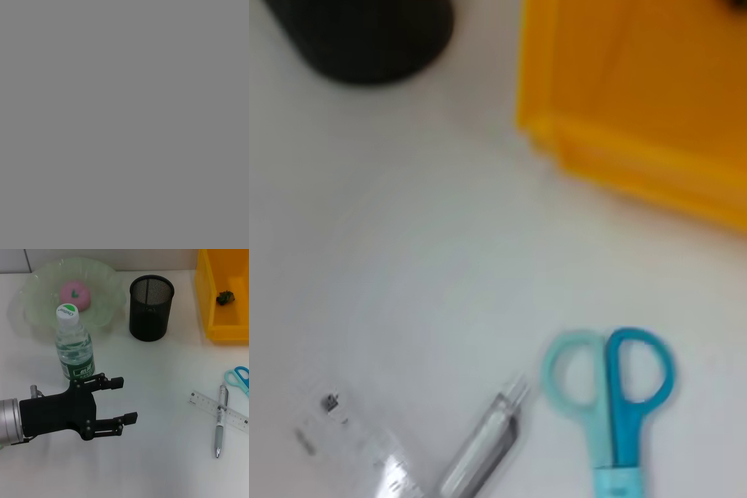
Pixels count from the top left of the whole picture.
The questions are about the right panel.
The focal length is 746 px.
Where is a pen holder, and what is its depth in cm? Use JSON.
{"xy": [349, 5], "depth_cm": 30.2}
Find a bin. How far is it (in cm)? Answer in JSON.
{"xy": [664, 160], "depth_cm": 26.9}
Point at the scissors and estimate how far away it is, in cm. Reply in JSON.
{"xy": [614, 408], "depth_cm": 29.4}
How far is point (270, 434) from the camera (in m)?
0.301
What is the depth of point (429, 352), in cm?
31.0
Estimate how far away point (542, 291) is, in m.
0.318
